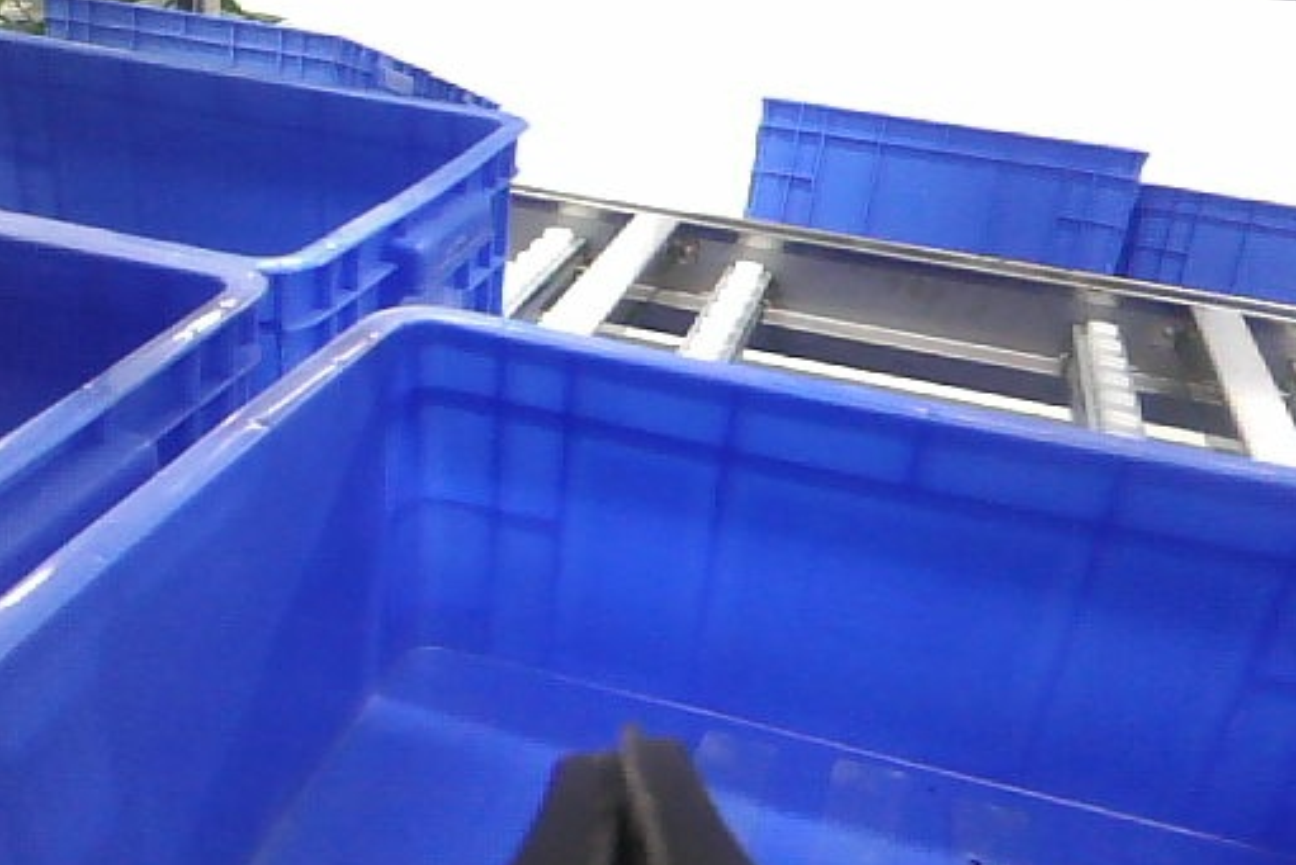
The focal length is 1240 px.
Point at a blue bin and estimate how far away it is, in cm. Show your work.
Location: (835, 171)
Edge pixels: (757, 157), (1128, 213)
Apparent size = √((1128 − 757)² + (213 − 157)²) = 375 px
Physical size ≈ 31.8 cm
Distance from the camera = focal length × physical size ÷ apparent size = 1240 × 31.8 ÷ 375 = 105.2 cm
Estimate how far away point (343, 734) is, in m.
0.480
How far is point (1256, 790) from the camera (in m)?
0.453
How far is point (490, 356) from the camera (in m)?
0.460
